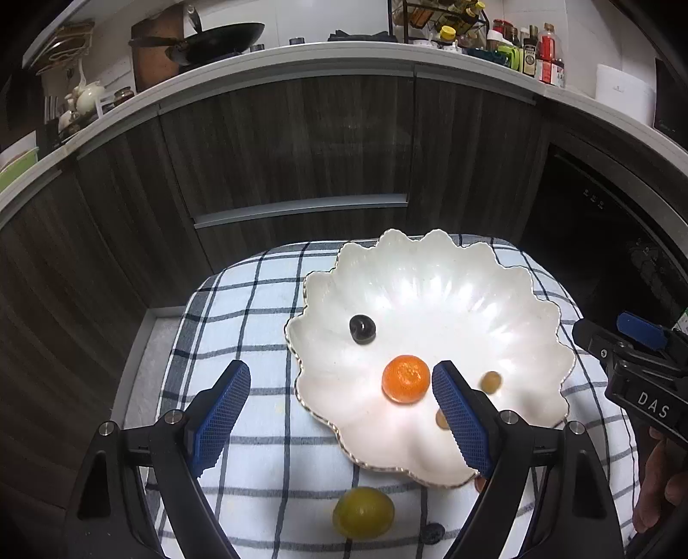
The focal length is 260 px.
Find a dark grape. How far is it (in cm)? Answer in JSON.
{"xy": [362, 328], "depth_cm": 27.1}
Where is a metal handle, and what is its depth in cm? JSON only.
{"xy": [300, 210], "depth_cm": 64.3}
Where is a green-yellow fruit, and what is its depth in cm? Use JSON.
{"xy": [363, 513], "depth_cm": 13.6}
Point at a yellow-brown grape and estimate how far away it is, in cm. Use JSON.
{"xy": [490, 381], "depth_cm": 23.0}
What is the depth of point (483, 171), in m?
0.582
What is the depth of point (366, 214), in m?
0.667
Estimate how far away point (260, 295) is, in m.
0.341
